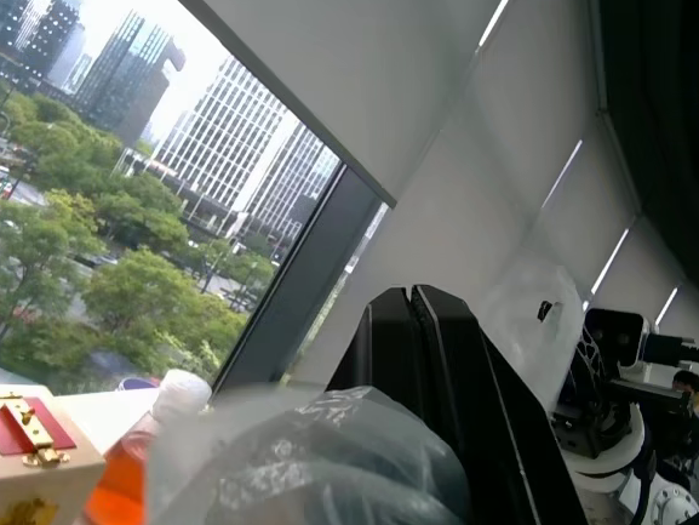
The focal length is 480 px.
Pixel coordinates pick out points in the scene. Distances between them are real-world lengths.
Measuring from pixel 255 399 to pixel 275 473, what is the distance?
1.2 cm

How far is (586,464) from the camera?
267 mm

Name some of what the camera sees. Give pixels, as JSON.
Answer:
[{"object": "wooden latch box", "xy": [23, 485]}]

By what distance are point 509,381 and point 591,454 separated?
0.248 metres

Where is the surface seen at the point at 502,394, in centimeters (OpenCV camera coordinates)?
(2.1, 1.8, 6.6)

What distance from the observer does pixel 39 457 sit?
0.298m

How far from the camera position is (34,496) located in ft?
0.955

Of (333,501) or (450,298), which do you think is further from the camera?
(450,298)

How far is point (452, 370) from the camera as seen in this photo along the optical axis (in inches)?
2.64

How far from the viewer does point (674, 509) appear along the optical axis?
0.285m

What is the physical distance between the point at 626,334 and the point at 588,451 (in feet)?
0.235

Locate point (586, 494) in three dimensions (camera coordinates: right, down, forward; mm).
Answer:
(137, 134, 269)

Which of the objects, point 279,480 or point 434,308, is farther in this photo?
point 434,308

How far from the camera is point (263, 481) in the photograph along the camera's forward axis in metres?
0.052

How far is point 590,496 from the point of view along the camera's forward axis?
0.270 m

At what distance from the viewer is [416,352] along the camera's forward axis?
0.235 ft

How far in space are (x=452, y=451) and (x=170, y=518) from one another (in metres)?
0.034
